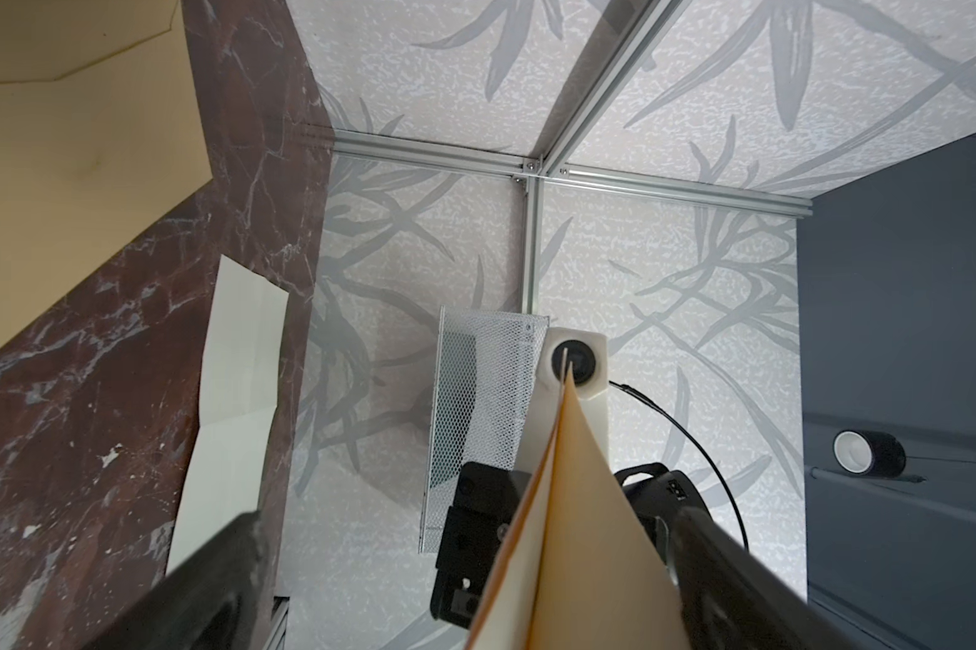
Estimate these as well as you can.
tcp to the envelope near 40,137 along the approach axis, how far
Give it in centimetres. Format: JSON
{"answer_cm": 12.7}
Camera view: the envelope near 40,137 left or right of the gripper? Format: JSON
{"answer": "left"}
